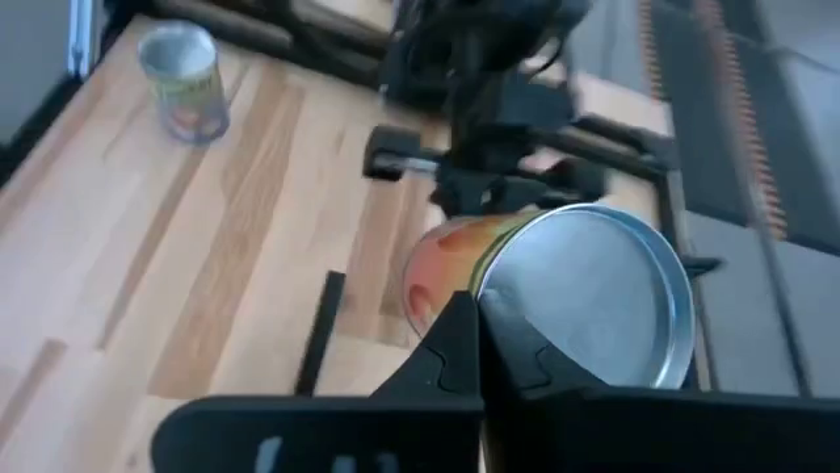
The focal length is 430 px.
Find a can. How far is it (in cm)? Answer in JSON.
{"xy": [176, 47], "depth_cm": 39.5}
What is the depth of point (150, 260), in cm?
40.1
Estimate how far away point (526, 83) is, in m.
0.271
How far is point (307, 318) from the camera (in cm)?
41.6
